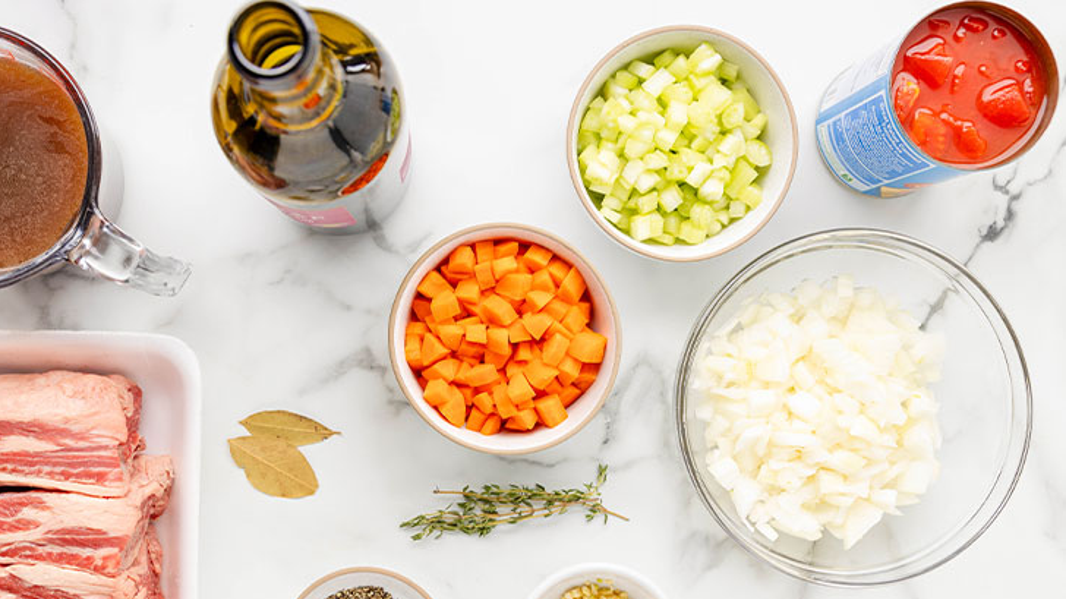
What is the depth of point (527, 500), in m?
0.602
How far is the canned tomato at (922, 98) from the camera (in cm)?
52.2
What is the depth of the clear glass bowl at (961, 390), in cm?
60.0
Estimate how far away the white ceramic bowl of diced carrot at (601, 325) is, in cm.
56.3
